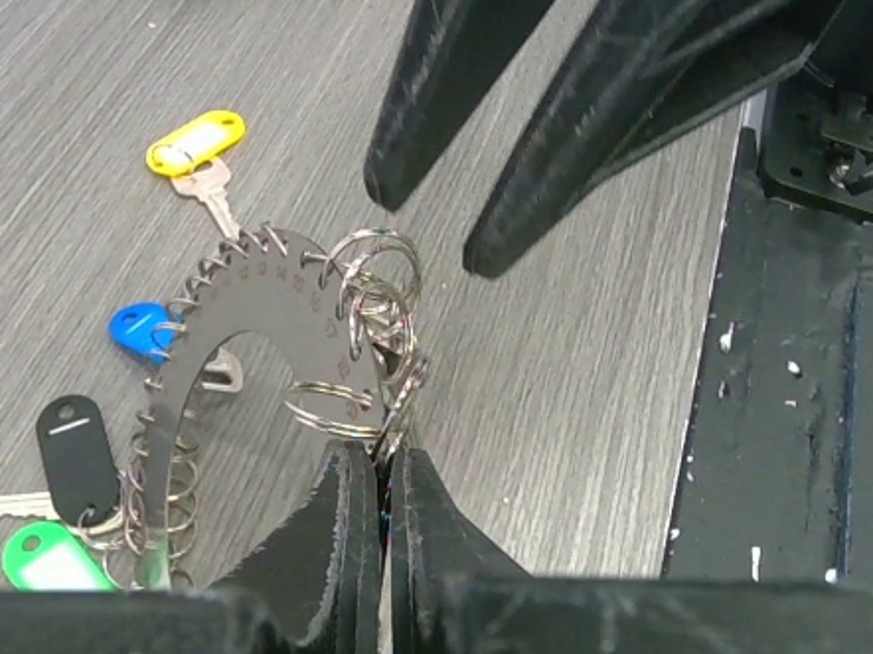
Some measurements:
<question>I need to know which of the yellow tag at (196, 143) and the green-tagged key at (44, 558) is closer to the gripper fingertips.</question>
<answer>green-tagged key</answer>
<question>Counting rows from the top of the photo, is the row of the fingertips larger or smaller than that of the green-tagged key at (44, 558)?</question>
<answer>smaller</answer>
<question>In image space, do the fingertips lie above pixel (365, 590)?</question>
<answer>yes</answer>
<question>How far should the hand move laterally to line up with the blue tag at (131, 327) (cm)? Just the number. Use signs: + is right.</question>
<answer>-9.3</answer>
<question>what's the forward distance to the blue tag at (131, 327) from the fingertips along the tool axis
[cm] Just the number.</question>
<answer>11.1</answer>
